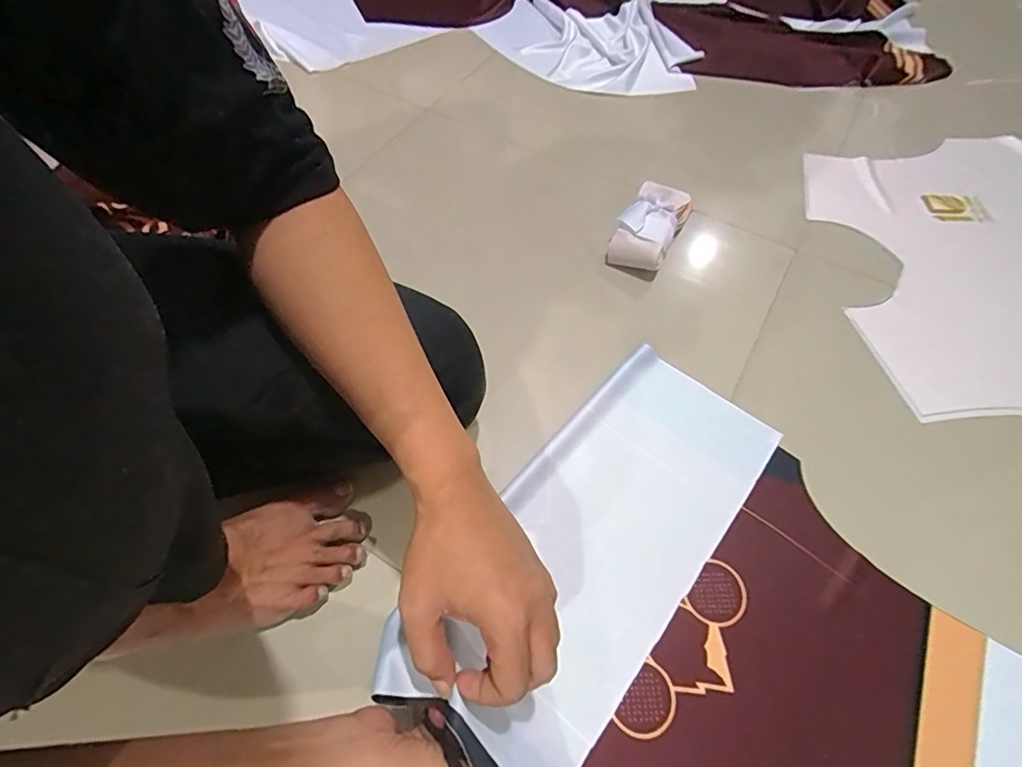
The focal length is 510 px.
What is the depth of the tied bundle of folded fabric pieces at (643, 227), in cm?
68.3
